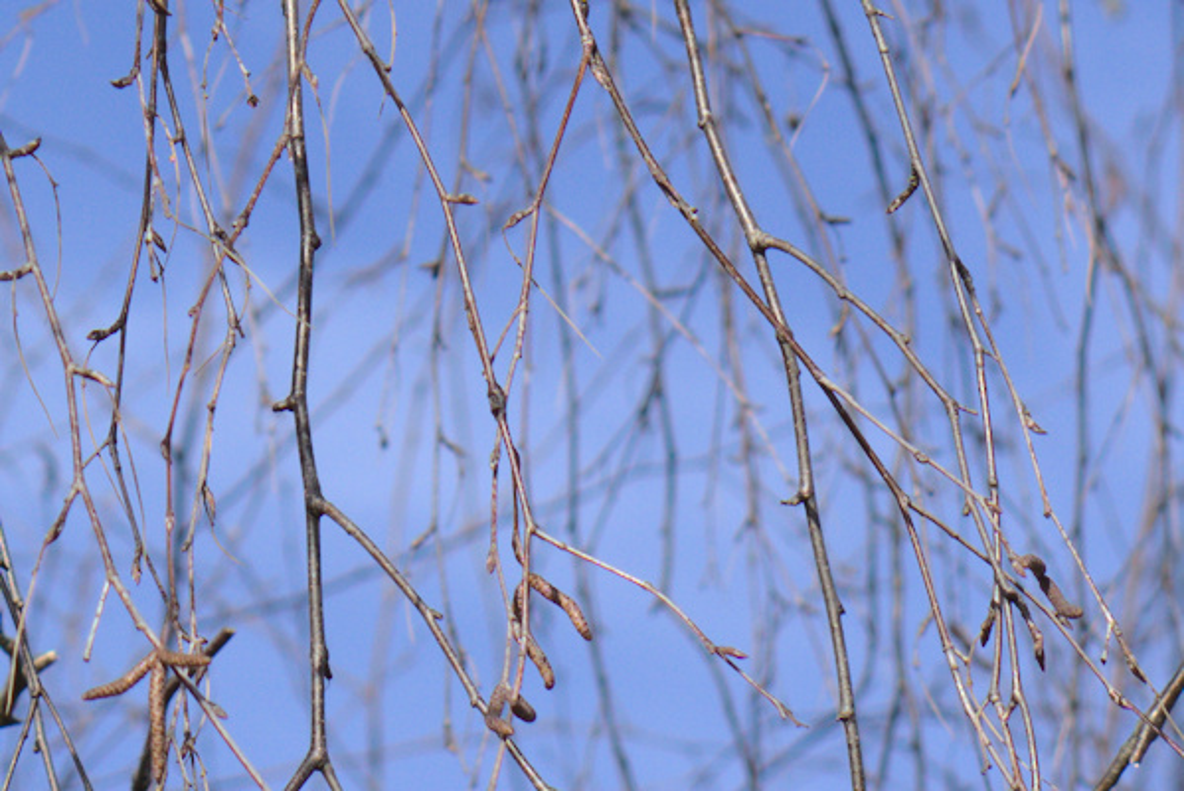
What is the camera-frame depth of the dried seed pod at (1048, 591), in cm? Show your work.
Edge pixels: (1020, 555), (1079, 619)
True span across the line of sight ≈ 2.7 cm
Span in pixels = √((1079 - 1020)² + (619 - 555)²) = 87 px
Focal length ≈ 8350 px
Distance from the camera = focal length · true span / span in pixels = 8350 · 2.7 / 87 = 259.1 cm
